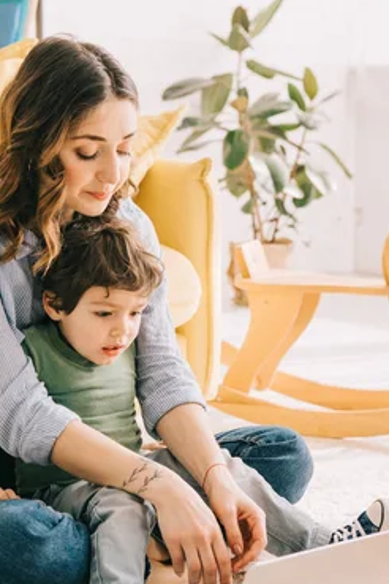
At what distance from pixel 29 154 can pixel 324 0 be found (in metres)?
3.60

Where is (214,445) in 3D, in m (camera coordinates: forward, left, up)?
(1.48, -0.02, -0.19)

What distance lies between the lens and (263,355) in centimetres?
257

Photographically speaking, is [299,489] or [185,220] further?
[185,220]

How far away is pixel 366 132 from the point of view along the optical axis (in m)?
4.96

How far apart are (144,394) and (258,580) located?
1.44ft

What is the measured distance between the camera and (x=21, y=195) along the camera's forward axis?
4.81ft

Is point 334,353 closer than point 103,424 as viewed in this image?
No

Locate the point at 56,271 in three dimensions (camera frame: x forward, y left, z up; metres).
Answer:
(1.49, 0.18, 0.03)

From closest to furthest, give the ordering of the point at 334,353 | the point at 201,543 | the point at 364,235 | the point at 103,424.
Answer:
the point at 201,543 < the point at 103,424 < the point at 334,353 < the point at 364,235

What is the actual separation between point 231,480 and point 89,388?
0.23 meters

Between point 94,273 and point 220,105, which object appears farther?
point 220,105

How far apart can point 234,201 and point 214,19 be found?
2.33 feet

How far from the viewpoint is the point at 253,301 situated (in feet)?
8.47

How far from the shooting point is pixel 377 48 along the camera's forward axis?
15.8 ft

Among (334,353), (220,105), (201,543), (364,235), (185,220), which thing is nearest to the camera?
(201,543)

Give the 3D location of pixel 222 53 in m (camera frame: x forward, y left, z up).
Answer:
(4.53, -0.11, 0.93)

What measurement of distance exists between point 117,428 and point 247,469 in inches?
7.1

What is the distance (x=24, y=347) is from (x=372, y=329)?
234 cm

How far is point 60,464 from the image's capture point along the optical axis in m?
1.37

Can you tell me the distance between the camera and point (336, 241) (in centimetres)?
501

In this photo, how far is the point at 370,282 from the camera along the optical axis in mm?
2511

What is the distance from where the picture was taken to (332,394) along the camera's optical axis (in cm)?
263
